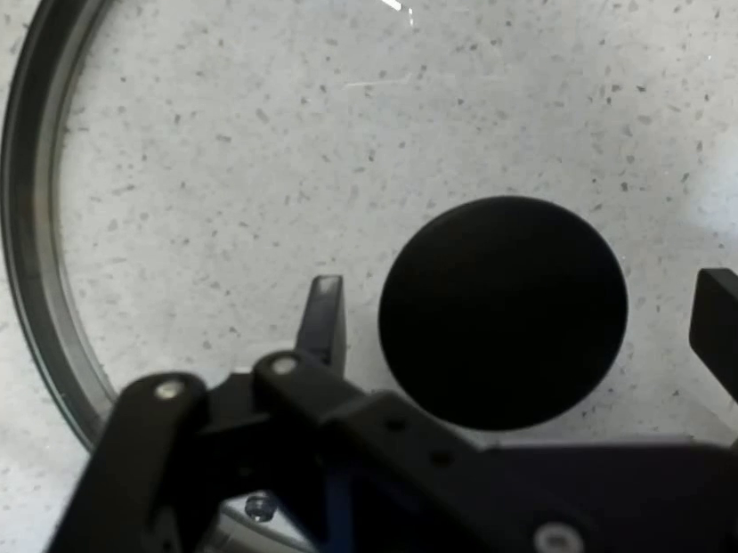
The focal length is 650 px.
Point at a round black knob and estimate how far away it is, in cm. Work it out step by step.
Position in the image: (503, 304)
Edge pixels: (379, 313), (627, 313)
Span in the image = 627 − 379 = 248 px
Real span ≈ 5.7 cm
Depth = focal length × real span / span in the image = 650 × 5.7 / 248 = 14.9 cm
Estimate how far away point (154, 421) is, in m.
0.098
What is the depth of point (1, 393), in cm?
22.0
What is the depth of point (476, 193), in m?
0.210
